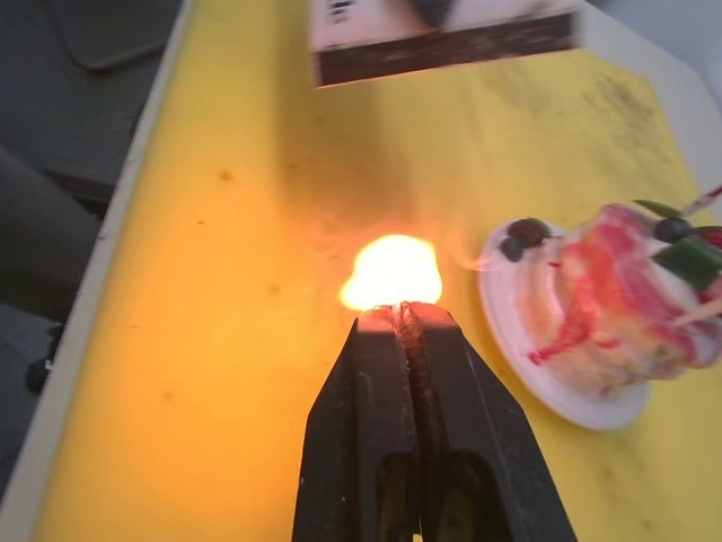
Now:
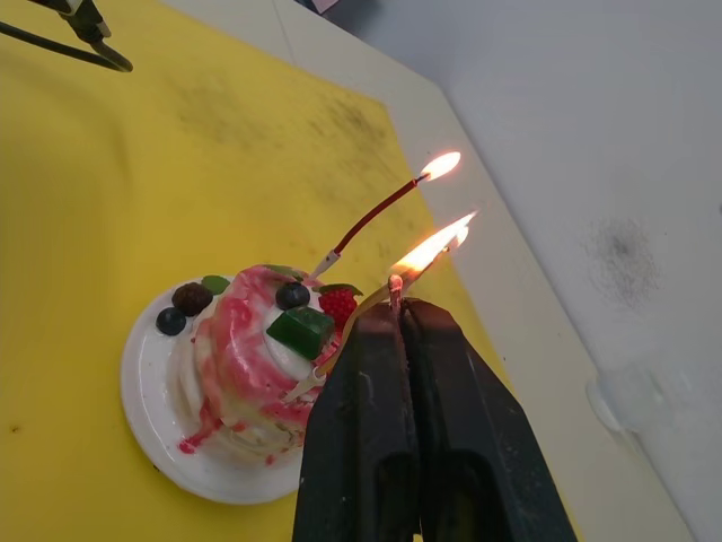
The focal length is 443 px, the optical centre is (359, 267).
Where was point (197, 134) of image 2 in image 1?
[498, 95]
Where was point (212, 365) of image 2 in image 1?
[588, 283]
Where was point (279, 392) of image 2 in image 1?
[665, 316]
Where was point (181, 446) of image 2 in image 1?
[530, 356]
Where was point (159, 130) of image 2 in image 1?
[472, 87]
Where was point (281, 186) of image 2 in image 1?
[568, 151]
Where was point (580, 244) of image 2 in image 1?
out of view
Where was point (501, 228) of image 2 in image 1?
out of view
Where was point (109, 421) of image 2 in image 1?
[467, 323]
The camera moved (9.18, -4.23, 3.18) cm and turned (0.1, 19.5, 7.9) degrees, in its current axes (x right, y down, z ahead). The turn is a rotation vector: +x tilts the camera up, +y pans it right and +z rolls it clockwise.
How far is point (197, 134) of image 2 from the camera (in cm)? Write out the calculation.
Match in image 1: (498, 95)
Lens distortion: small
Corrected for the turn = (498, 95) rotated by (-0.1, -19.5, -7.9) degrees = (320, 96)
Parallax in x = 320 - 197 = 123 px
Pixels from centre = 320 - 359 = -39 px
Depth = (focal length · move right - pixels from centre · move ahead) / parallax = (443 · 9.18 - (-39) · 3.18) / 123 = (4066.74 - (-124.02)) / 123 = 4190.76 / 123 = 34.1 cm
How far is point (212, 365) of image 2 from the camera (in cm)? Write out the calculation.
Match in image 1: (588, 283)
Lens distortion: small
Corrected for the turn = (588, 283) rotated by (-0.1, -19.5, -7.9) degrees = (420, 263)
Parallax in x = 420 - 212 = 208 px
Pixels from centre = 420 - 359 = 61 px
Depth = (focal length · move right - pixels from centre · move ahead) / parallax = (443 · 9.18 - 61 · 3.18) / 208 = (4066.74 - 193.98) / 208 = 3872.76 / 208 = 18.6 cm
